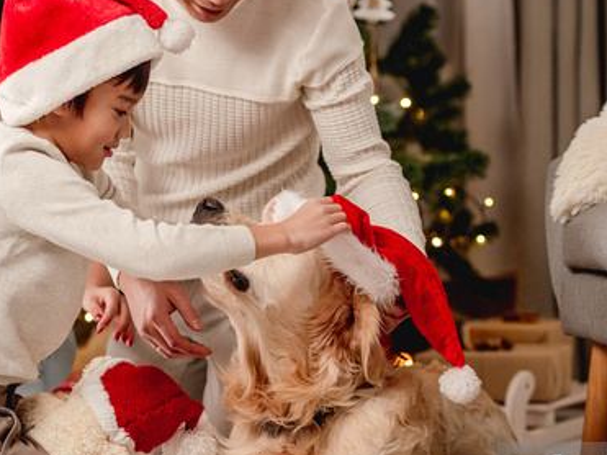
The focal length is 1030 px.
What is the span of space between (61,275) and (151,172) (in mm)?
491

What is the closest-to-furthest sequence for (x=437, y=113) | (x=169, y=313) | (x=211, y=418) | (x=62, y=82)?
(x=62, y=82) < (x=169, y=313) < (x=211, y=418) < (x=437, y=113)

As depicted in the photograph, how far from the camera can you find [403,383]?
160 centimetres

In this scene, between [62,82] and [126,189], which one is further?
[126,189]

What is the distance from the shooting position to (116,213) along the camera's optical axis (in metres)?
1.40

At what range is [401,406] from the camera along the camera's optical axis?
1.56 meters

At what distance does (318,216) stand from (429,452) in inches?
20.6

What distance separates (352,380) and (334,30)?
70 cm

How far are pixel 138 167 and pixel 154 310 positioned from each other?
412 millimetres

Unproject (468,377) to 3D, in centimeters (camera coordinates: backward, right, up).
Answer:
(-148, 23, -21)

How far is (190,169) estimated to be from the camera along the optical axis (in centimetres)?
196

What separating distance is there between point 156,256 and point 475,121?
2429 millimetres

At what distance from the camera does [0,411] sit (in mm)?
1510

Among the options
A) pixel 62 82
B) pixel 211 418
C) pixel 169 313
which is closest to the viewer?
pixel 62 82

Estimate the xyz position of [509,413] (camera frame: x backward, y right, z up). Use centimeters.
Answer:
(-261, 51, -46)

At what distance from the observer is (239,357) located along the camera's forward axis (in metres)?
1.57

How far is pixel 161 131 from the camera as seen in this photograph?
1.94 metres

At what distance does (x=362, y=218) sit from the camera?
4.77 feet

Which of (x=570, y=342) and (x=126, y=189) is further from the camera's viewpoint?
(x=570, y=342)

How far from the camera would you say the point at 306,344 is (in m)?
1.53

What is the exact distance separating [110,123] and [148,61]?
0.11 metres

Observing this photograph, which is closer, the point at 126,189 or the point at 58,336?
the point at 58,336

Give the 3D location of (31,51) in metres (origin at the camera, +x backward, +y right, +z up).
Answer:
(-1.44, -0.39, 0.25)
